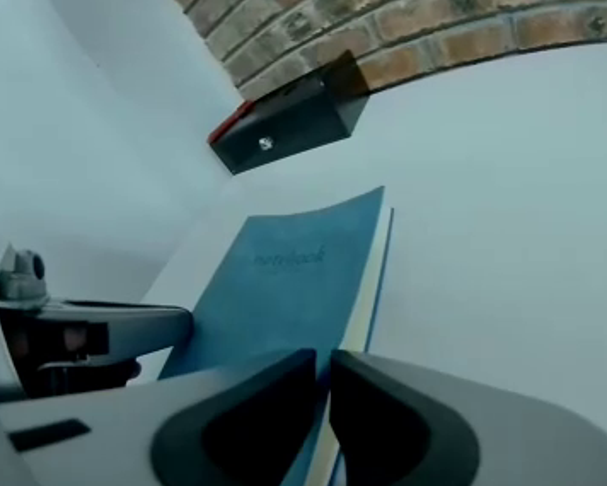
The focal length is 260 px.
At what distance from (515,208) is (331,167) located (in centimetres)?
19.2

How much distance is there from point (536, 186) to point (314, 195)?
19.2 centimetres

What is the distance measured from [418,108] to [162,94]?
1.309 feet

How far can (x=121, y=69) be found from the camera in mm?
315

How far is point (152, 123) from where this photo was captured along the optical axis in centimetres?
36.5

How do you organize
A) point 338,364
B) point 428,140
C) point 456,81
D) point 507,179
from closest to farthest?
point 338,364, point 507,179, point 428,140, point 456,81

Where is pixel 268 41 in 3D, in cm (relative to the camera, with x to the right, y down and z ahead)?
(-6.6, -33.9, 36.7)

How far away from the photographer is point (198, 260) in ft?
1.019

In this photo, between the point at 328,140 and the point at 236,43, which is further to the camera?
the point at 236,43

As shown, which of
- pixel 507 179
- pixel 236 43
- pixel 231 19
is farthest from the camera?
pixel 236 43

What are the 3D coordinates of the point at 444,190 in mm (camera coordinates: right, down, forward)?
(102, -38, 168)

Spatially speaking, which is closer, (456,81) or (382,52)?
(456,81)

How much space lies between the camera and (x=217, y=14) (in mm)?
350

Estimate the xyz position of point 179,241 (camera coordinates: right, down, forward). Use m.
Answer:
(-0.204, -0.001, 0.409)

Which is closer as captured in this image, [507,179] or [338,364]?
[338,364]

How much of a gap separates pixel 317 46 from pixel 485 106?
0.919 feet

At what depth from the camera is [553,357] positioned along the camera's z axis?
7.6cm

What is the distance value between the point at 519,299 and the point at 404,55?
0.371 meters

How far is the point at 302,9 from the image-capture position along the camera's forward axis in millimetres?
305

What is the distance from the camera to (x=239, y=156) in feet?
1.340

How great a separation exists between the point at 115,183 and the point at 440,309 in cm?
43.5

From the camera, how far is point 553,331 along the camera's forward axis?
8.1cm

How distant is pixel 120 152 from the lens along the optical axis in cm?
33.9
